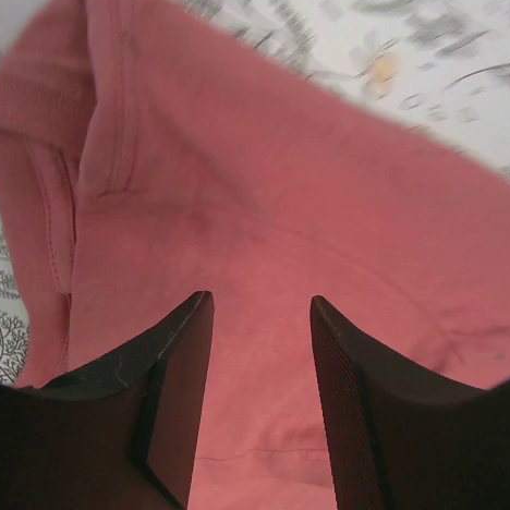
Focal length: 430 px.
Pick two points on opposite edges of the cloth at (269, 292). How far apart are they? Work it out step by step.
Physical size ≈ 18.0 cm
Edge pixels: (200, 428), (362, 111)
Size in pixels = √((362 − 200)² + (428 − 111)²) = 356 px
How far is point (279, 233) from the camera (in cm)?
19.3
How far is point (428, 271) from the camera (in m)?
0.222
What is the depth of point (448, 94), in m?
0.192
